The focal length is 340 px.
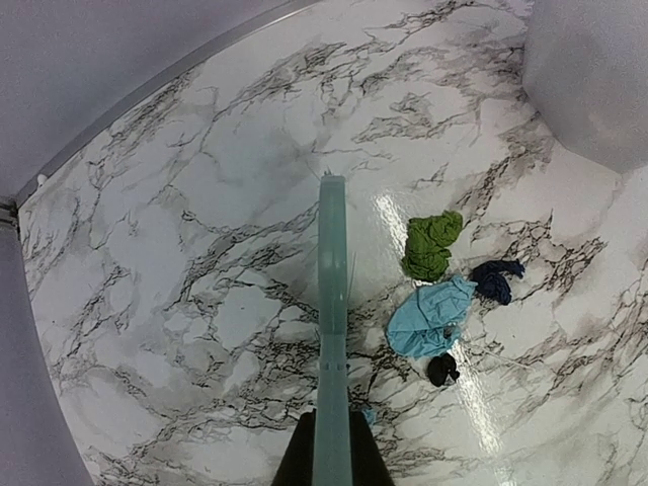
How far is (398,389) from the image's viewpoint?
0.737ft

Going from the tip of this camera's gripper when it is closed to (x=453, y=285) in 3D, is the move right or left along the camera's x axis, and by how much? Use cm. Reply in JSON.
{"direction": "right", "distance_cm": 8.0}

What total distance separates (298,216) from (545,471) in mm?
286

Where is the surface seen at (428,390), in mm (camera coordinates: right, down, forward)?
(69, 99, 221)

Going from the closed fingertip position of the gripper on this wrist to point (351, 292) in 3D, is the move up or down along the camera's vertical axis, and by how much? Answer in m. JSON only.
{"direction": "up", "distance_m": 0.023}

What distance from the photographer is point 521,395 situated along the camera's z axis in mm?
209

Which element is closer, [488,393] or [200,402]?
[488,393]

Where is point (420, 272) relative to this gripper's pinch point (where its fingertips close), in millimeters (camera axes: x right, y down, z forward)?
(60, -37, 133)

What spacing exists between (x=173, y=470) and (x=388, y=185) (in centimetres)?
30.6

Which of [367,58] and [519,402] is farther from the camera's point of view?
[367,58]

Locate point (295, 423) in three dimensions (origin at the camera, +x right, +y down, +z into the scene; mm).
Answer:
(-26, 130, 232)

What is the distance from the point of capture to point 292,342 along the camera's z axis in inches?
9.48

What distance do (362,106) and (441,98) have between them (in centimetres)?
6.5

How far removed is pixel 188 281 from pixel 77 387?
0.618ft

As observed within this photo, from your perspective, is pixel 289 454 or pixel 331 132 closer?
pixel 289 454

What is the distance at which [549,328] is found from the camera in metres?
0.212

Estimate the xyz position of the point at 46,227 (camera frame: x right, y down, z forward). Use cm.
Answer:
(-32.7, -2.6, 29.9)

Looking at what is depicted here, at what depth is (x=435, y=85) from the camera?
0.816 feet

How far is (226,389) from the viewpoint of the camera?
9.60 inches

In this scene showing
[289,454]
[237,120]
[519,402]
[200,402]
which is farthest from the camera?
[237,120]

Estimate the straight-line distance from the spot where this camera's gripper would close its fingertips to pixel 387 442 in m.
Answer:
0.160

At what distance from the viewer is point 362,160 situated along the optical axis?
0.250 m

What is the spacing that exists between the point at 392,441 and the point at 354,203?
7.01 inches

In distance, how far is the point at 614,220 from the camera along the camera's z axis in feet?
0.694

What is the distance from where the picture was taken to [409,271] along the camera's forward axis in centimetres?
23.1

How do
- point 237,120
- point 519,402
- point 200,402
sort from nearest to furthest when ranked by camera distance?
1. point 519,402
2. point 200,402
3. point 237,120

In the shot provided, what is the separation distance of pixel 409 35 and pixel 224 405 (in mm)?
349
